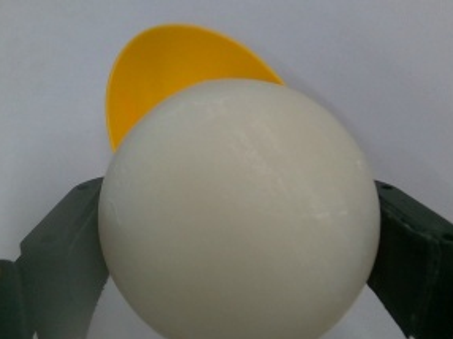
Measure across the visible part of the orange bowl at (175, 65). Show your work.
Actual size ≈ 6.8 cm
Opposite edges: (106, 99), (243, 45)
Size in pixels = √((243 - 106)² + (99 - 45)²) = 147 px
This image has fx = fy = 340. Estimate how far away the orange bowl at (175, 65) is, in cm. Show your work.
Distance = focal length · actual size / size in pixels = 340 · 6.8 / 147 = 15.7 cm
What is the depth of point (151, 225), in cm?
7.1
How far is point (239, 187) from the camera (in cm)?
6.7
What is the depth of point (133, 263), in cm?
7.4
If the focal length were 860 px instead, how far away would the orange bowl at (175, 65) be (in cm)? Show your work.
Distance = focal length · actual size / size in pixels = 860 · 6.8 / 147 = 39.8 cm
